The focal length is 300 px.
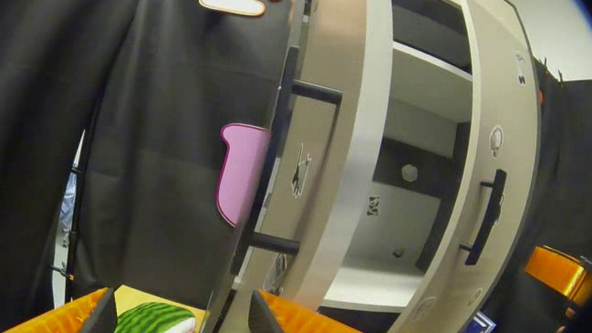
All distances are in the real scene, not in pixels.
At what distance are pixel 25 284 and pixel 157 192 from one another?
43.4 centimetres

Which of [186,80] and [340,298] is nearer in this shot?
[340,298]

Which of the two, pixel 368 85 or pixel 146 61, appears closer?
pixel 368 85

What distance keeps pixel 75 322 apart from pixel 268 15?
804mm

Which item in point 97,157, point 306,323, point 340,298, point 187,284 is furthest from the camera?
point 187,284

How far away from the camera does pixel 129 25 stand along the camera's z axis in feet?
1.93

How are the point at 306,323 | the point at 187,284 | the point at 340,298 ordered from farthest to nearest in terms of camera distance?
the point at 187,284
the point at 340,298
the point at 306,323

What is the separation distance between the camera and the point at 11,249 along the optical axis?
1.134 feet

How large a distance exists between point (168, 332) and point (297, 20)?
648 mm

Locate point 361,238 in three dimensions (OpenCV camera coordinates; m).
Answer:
(0.171, 0.193, 0.691)

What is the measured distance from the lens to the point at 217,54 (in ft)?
2.20

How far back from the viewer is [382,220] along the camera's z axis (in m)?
0.70

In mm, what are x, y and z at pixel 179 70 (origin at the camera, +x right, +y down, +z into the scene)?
(-278, -279, 655)

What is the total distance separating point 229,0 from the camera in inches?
26.00

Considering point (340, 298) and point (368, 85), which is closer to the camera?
point (368, 85)

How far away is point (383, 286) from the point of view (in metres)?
0.52

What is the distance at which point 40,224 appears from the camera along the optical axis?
1.438 ft

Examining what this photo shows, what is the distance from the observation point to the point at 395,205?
2.294ft

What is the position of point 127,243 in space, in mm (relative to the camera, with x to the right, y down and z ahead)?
(-431, 238, 651)

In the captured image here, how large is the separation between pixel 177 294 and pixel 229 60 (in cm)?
72.3

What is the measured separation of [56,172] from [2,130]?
0.670 feet

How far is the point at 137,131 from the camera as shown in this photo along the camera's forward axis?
2.082 ft

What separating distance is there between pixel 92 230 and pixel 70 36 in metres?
0.55
